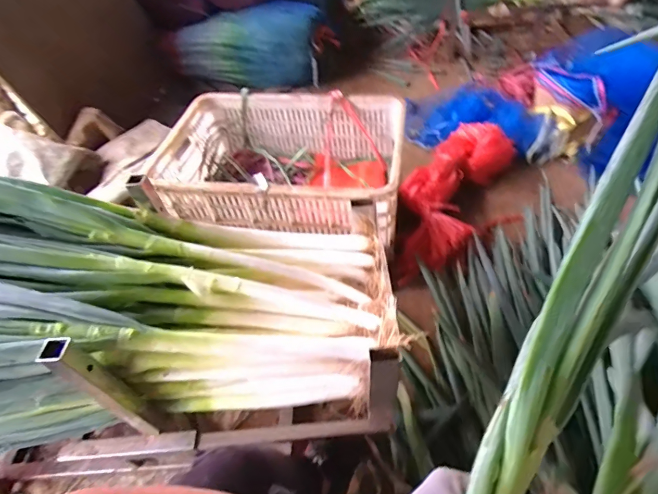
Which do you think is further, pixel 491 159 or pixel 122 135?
pixel 122 135

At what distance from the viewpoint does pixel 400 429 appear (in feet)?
2.43

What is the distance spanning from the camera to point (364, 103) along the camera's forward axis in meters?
0.93

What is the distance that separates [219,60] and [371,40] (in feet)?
1.99

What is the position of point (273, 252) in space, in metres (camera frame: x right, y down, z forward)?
(-0.087, 0.008, 0.653)

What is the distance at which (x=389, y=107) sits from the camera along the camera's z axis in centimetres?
93.6

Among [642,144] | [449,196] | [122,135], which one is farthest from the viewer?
[122,135]

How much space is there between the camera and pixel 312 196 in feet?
2.54

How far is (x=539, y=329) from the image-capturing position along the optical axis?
0.27m

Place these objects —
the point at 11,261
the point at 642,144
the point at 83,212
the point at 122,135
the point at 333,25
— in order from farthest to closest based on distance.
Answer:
the point at 333,25
the point at 122,135
the point at 83,212
the point at 11,261
the point at 642,144

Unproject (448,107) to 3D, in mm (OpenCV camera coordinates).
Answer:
(407, -473, 1341)

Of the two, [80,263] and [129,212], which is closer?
[80,263]

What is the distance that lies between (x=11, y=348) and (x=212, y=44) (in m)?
1.24

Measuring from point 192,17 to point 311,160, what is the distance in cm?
84.5

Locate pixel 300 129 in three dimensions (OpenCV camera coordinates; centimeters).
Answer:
(-7.0, -30.0, 104.3)

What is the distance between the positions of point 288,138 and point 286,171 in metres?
0.11

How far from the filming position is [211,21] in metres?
1.37

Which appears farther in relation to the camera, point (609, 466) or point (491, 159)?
point (491, 159)

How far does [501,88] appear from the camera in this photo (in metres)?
1.42

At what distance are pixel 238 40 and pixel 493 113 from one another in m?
0.90

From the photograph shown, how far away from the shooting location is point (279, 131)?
106.5 cm

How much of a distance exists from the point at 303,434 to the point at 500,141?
910mm

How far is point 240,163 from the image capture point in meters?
1.10
